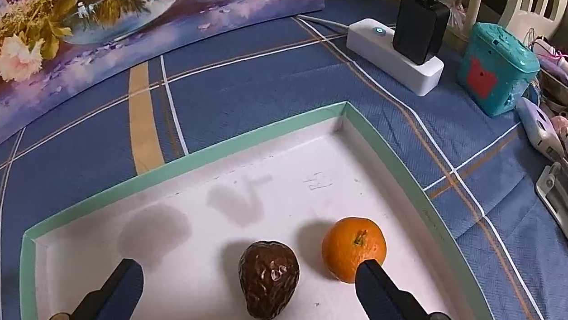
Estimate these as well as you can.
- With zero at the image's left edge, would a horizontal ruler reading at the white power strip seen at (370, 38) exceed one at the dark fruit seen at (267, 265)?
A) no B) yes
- B
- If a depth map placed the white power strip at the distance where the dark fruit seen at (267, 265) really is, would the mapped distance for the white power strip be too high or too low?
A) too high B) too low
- B
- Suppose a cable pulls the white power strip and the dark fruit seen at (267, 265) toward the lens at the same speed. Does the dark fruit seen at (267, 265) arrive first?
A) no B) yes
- B
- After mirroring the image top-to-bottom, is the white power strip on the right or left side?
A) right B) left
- A
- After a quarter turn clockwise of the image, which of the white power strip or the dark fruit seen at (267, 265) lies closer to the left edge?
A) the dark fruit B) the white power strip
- A
